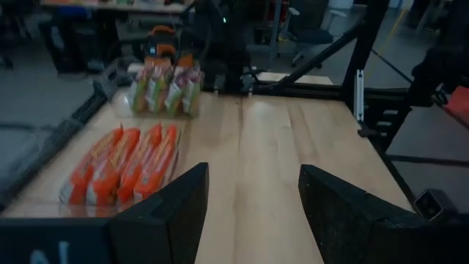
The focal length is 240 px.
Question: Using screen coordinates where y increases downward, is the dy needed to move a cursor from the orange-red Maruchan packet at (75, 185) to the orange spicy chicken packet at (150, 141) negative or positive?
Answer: negative

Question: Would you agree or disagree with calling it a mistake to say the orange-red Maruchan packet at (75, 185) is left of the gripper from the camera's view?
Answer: disagree

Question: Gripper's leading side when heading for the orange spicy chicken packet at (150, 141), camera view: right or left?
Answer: left

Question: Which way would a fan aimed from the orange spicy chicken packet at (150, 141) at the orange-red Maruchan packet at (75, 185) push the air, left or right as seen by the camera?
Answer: left

